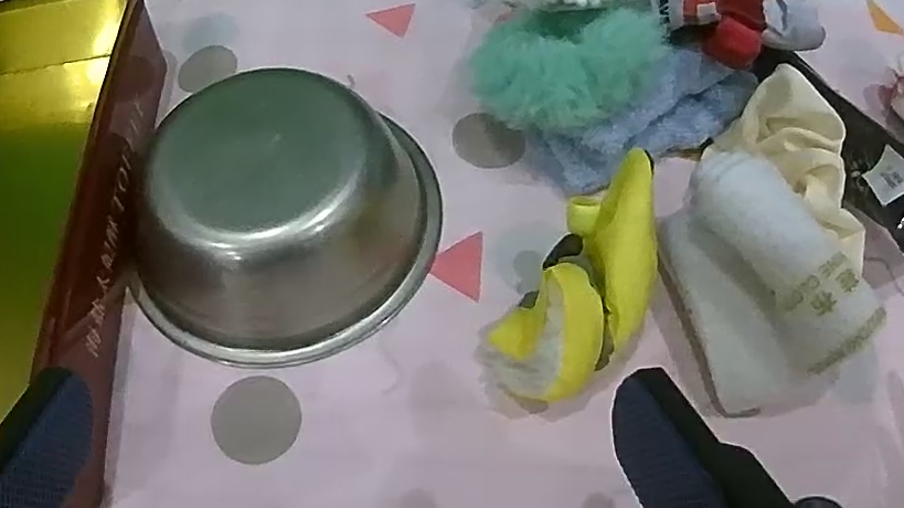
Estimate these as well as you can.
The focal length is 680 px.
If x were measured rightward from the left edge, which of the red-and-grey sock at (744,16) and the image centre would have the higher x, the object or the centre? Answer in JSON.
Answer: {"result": "the object"}
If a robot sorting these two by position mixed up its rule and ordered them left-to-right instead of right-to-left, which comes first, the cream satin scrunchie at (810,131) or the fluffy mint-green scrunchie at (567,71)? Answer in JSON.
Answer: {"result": "the fluffy mint-green scrunchie"}
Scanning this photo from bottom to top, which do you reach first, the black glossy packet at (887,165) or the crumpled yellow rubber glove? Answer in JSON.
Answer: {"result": "the crumpled yellow rubber glove"}
